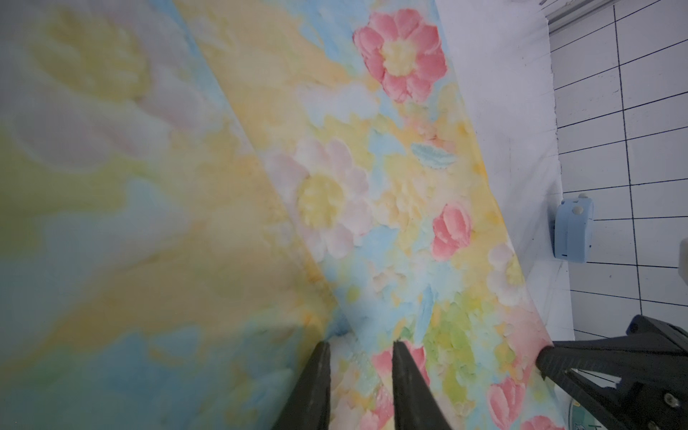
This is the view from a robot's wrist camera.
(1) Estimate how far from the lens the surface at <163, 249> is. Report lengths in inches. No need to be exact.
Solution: 3 in.
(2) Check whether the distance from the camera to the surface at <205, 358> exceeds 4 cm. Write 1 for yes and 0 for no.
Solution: 1
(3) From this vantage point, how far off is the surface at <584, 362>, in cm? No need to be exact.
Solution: The depth is 17 cm.
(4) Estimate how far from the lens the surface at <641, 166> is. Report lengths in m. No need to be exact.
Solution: 0.43 m from the camera.
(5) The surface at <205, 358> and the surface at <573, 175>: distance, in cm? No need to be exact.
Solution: Roughly 66 cm.
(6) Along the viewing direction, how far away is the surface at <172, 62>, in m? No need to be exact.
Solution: Looks like 0.07 m.
